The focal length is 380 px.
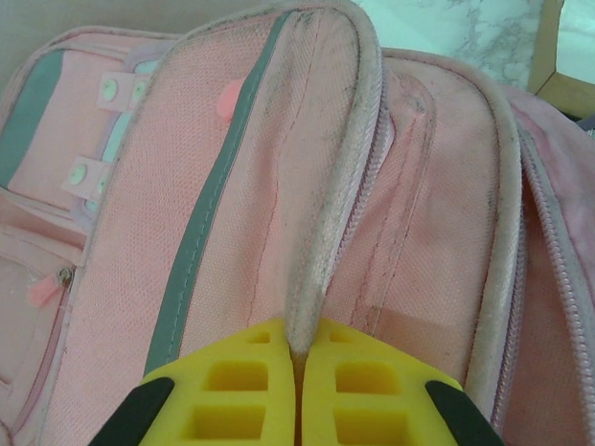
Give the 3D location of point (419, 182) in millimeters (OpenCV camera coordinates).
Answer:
(35, -12, 109)

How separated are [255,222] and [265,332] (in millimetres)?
47

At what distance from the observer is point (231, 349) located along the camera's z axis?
7.4cm

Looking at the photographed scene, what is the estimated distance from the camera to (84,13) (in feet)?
1.06

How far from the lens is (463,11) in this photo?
0.43 meters

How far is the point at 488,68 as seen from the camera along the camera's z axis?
403mm

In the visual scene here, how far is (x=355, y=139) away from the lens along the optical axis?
9.0 centimetres

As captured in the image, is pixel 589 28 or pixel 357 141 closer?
pixel 357 141

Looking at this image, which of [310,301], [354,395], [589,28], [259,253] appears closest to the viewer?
[354,395]

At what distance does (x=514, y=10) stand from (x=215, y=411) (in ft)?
1.74

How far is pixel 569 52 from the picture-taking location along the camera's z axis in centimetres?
36.4

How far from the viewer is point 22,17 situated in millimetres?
304

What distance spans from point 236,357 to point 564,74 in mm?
392

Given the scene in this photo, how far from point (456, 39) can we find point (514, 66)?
6.9cm

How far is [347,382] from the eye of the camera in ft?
0.23

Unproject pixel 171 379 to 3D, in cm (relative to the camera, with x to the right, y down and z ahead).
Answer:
(-2.2, 2.7, 6.4)

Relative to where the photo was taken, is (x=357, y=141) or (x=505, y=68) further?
(x=505, y=68)

